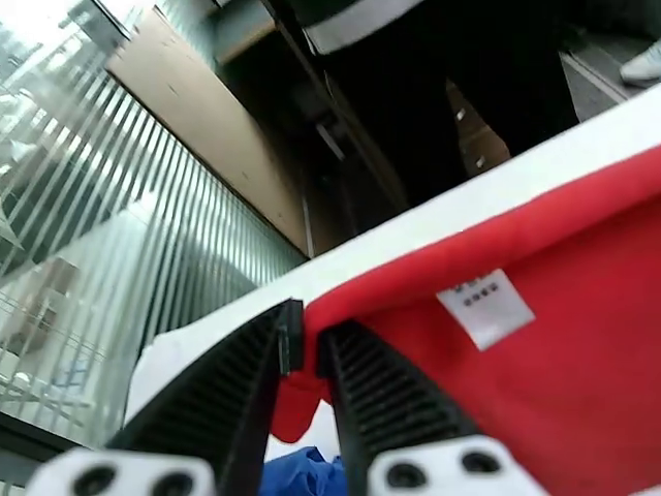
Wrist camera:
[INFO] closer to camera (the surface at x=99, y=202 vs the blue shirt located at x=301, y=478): blue shirt located at x=301, y=478
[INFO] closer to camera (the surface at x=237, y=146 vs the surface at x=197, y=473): surface at x=197, y=473
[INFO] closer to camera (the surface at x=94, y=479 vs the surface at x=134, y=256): surface at x=94, y=479
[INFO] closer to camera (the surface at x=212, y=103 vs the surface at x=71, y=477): surface at x=71, y=477
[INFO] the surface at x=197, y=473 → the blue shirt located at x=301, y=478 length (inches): 13.5
